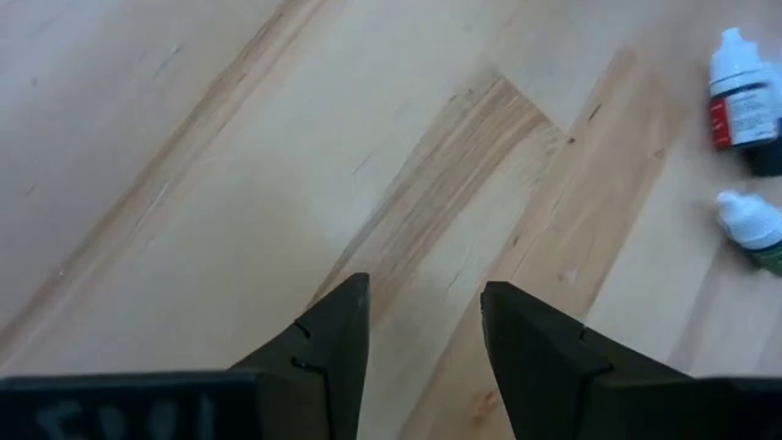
Input: Moving sideways at a steady speed, the green-labelled bottle at (755, 232) would exit the picture quickest by heading which way, right or left?
Output: right
Input: If the green-labelled bottle at (755, 232) were nudged away from the picture's centre line, which way would it travel, left or right?
Output: right
Input: If the gripper must move away from the red-labelled bottle at (742, 100), should it shift right or left in this view?
Output: left
Input: Using top-left origin pixel coordinates, which of the green-labelled bottle at (755, 232) or the red-labelled bottle at (742, 100) has the maximum vertical coordinate?
Output: the green-labelled bottle
